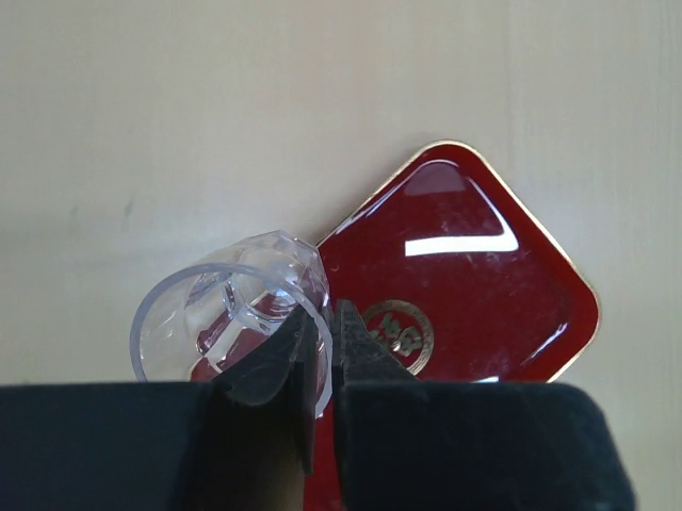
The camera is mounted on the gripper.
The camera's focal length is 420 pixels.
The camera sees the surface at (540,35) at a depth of 0.274 metres.
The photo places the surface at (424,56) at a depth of 0.269 metres.
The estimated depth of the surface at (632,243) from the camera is 0.283 metres.
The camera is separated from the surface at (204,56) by 0.259 metres.
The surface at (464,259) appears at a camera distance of 0.273 metres.
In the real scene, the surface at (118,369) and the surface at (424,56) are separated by 0.280 metres, point to point.
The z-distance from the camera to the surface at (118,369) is 0.262 metres.
